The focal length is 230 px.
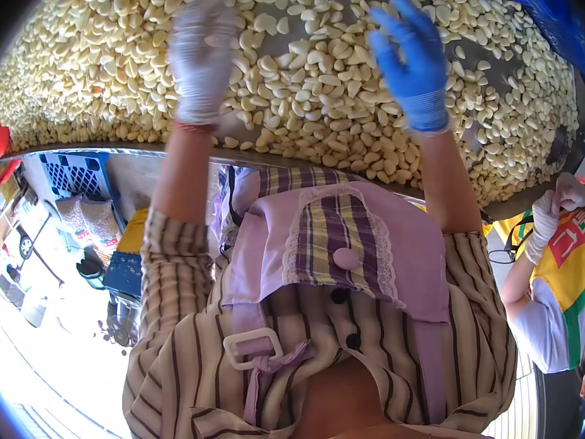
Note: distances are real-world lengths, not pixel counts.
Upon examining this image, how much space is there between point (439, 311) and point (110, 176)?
7.691ft

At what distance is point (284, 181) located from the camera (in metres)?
0.317

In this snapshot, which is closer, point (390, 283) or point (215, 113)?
point (390, 283)

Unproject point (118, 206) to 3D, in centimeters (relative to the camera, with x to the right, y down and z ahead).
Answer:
(-193.2, -15.8, 193.8)

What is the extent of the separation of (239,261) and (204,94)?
0.163 meters

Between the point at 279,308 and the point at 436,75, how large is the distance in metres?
0.264

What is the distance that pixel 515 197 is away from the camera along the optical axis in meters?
0.386

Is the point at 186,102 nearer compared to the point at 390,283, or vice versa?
the point at 390,283

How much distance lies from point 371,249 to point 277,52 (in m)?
0.311

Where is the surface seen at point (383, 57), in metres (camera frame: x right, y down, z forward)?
(0.090, -0.168, 0.173)

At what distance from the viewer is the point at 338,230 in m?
0.181

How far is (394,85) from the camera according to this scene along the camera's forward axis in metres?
0.189

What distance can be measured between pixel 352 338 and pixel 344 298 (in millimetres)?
33

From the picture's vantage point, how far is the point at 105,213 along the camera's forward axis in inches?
66.99

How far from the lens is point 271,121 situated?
0.350 meters

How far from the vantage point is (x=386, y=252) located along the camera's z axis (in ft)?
0.573

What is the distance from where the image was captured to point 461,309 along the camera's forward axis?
14.2cm

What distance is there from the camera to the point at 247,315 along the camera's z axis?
0.472ft

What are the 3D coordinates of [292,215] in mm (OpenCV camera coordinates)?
(0, -3, 189)

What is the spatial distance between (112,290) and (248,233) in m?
2.248
